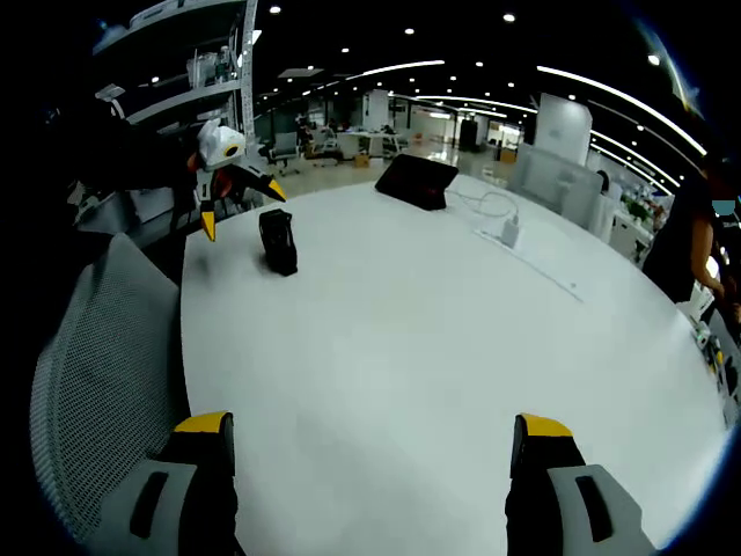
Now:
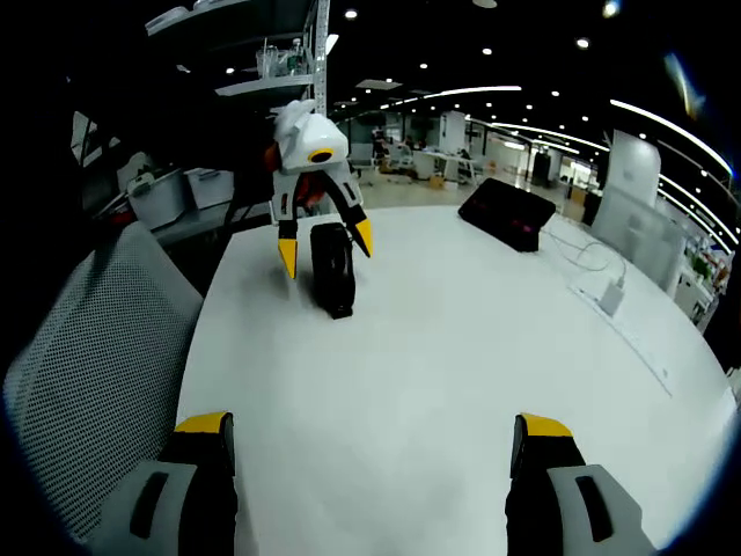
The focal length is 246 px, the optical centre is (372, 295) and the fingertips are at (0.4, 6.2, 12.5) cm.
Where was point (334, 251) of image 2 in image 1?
[275, 229]
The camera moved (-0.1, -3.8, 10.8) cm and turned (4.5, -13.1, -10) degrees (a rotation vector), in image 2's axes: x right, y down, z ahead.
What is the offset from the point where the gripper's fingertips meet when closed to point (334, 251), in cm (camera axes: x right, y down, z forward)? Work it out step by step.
In image 1: (275, 229)
Lens distortion: too large to triangulate
Estimated depth ~ 26.4 cm
Right of the camera ~ -4.3 cm
Down from the camera ~ -4.8 cm
From the fingertips = (right, down, depth) - fingertips = (-4.3, -4.8, 26.4) - (0.4, 6.2, 12.5) = (-4.7, -11.0, 13.9) cm
Between the fingers? no
